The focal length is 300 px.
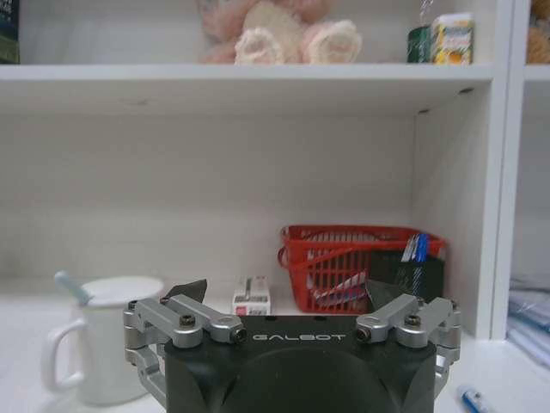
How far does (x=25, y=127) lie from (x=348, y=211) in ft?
2.303

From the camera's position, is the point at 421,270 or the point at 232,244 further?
the point at 232,244

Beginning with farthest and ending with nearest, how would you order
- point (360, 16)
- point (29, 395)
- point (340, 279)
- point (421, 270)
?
1. point (360, 16)
2. point (340, 279)
3. point (421, 270)
4. point (29, 395)

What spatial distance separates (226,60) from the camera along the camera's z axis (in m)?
0.530

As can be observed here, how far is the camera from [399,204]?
0.620m

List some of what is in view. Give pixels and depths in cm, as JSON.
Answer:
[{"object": "black pen holder", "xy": [412, 274], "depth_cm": 37.8}]

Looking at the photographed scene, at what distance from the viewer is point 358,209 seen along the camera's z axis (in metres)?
0.625

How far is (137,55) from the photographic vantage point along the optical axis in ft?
1.958

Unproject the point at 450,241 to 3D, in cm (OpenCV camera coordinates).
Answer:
(28.1, 7.0, 46.7)

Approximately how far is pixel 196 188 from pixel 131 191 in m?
0.141

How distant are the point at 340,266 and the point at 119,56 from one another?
59.3 cm

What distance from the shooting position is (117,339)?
0.906 feet

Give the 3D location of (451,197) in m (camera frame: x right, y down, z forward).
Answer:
(0.283, 0.000, 0.468)

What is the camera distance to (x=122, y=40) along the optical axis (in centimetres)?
59.5

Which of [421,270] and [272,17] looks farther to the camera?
[272,17]

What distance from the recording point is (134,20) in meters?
0.590

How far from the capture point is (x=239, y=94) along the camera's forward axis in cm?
46.4

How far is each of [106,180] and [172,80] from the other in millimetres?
340
